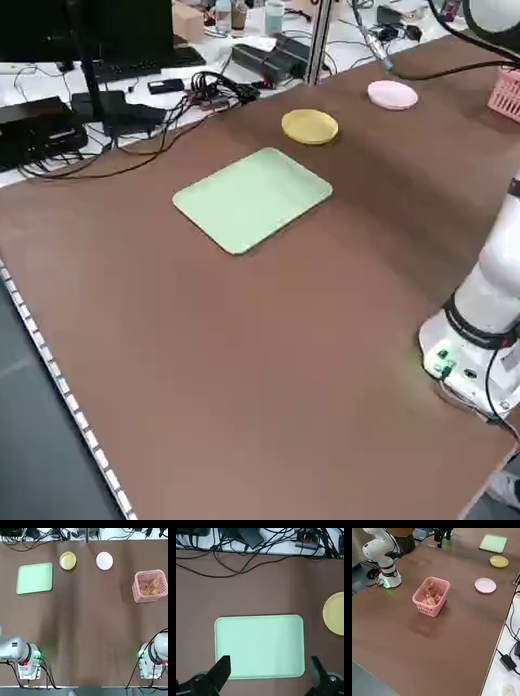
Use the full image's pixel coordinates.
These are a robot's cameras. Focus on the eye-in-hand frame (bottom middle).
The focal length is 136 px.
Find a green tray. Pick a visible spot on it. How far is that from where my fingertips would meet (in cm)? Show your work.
Where the fingertips would meet: at (271, 657), depth ~ 15.6 cm
Green tray: at (260, 646), depth ~ 59.1 cm
Ahead = object depth - fingertip depth = 59.1 - 15.6 = 43.5 cm
Right of the fingertips ~ -7.1 cm
Down from the fingertips ~ 9.1 cm
Total distance = sqrt(ahead**2 + right**2 + down**2) = sqrt(43.5**2 + (-7.1)**2 + 9.1**2) = 45.0 cm
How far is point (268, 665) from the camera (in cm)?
59.0
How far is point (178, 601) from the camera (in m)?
0.592
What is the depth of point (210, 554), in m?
0.596
